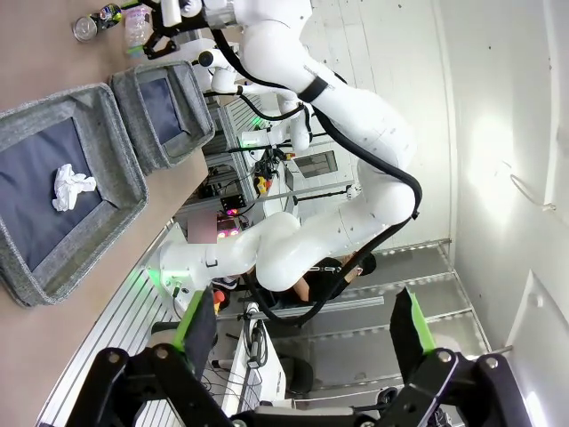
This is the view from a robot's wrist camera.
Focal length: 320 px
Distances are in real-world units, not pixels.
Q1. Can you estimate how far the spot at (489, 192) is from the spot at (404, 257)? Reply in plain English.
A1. roughly 174 centimeters

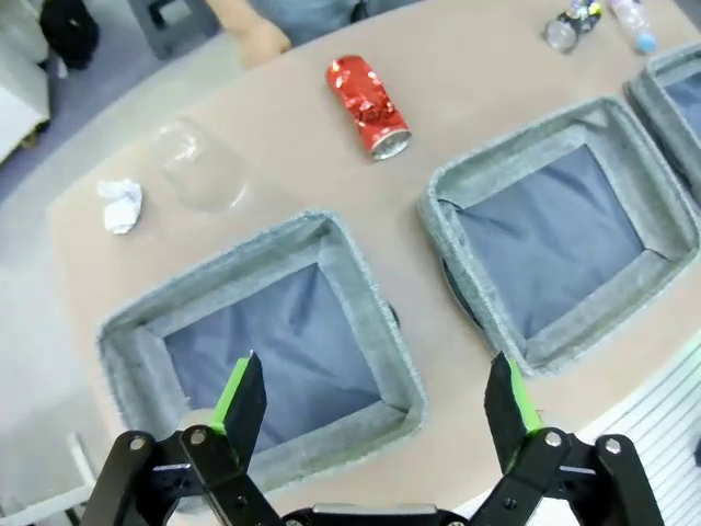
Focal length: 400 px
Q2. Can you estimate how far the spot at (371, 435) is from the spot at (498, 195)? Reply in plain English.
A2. roughly 29 centimeters

